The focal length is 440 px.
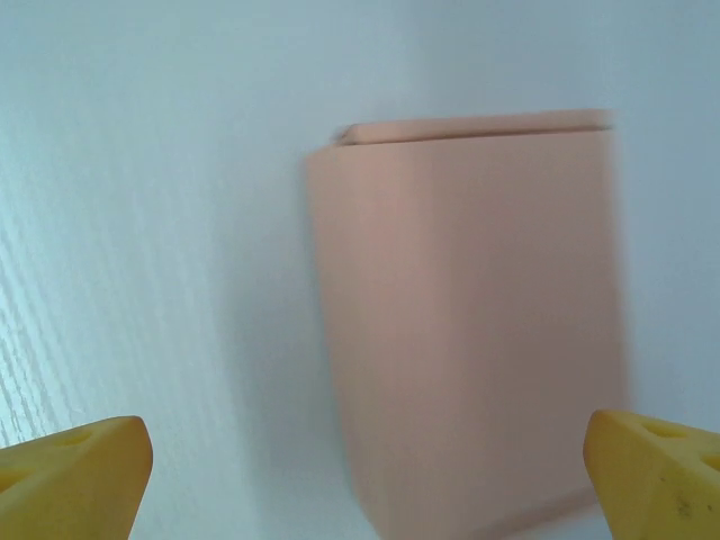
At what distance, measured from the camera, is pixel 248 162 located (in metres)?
0.163

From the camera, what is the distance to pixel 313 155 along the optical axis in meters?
0.166

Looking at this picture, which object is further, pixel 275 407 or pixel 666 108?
pixel 666 108

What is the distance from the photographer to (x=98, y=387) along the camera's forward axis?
151 mm

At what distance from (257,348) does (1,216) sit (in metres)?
0.094

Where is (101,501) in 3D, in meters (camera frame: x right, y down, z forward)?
(-0.047, 0.042, 0.078)

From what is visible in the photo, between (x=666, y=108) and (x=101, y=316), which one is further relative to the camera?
(x=666, y=108)

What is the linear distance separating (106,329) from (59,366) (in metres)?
0.019

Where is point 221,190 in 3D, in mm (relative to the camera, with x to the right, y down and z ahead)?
(-52, -29, 160)

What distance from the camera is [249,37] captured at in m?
0.161

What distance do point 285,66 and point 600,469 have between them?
0.160 m

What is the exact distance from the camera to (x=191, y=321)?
0.521 feet

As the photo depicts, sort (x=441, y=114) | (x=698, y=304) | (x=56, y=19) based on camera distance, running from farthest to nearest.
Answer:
1. (x=698, y=304)
2. (x=441, y=114)
3. (x=56, y=19)

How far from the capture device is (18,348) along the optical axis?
0.144m

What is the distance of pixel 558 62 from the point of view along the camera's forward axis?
0.200 meters

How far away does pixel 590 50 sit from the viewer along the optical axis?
0.673 ft

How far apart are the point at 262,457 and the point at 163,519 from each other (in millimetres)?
40
